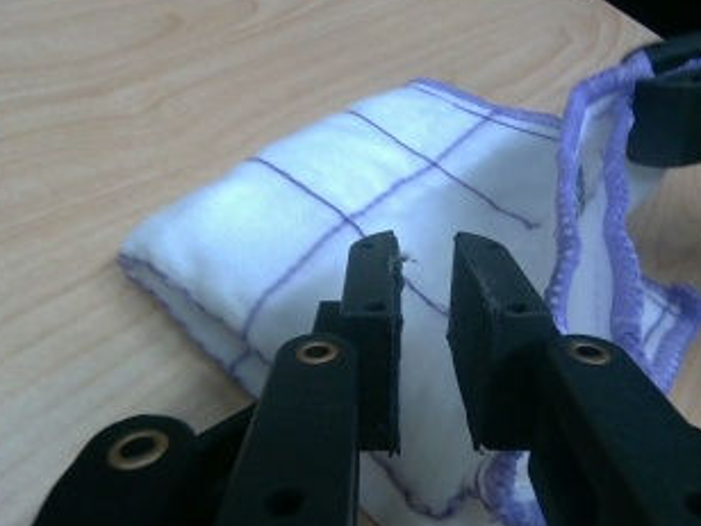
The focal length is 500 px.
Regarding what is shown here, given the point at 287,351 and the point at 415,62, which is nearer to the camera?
the point at 287,351

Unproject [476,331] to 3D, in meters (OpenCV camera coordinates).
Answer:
(0.021, 0.011, 0.081)

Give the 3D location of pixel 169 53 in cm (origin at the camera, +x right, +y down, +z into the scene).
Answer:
(-7.3, -8.5, 20.4)

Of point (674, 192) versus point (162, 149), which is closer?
point (162, 149)

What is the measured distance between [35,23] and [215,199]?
124 mm

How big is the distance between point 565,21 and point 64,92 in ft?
1.002

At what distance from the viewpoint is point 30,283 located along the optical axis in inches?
5.30

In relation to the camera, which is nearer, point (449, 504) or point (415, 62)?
point (449, 504)

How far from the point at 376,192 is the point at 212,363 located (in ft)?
0.224

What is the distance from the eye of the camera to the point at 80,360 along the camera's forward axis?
12.6 cm

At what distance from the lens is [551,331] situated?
0.242 ft

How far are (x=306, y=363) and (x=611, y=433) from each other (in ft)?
0.128

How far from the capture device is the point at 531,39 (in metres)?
0.295

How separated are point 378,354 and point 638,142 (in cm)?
9.7

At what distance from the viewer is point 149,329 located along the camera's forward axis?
13.5 cm

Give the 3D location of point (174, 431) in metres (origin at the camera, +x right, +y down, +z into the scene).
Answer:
(-0.022, 0.021, 0.062)

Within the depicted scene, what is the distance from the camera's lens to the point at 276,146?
156mm

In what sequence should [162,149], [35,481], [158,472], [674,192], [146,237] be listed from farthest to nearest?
[674,192] → [162,149] → [146,237] → [35,481] → [158,472]

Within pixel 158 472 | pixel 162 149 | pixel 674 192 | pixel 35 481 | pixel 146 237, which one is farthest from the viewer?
pixel 674 192

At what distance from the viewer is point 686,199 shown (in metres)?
0.237

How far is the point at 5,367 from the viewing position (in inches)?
4.78

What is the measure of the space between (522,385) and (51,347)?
11.3cm

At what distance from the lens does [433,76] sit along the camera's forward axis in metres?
0.243
